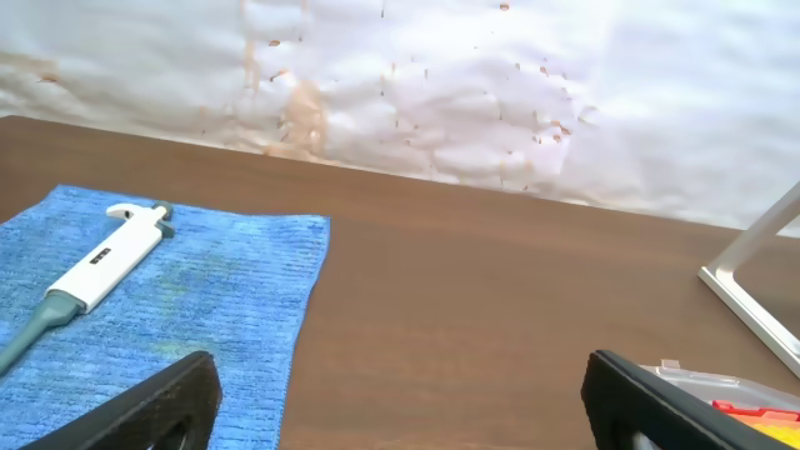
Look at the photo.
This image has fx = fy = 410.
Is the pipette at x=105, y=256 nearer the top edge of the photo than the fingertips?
yes
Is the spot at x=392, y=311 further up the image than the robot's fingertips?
yes
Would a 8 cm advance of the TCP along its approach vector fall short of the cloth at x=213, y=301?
yes
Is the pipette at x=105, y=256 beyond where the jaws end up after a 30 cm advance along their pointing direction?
no
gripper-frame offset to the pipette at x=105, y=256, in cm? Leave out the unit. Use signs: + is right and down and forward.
(-24.9, 9.6, 19.9)
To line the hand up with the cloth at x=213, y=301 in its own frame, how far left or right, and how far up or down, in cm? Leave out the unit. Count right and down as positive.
(-16.0, 13.1)
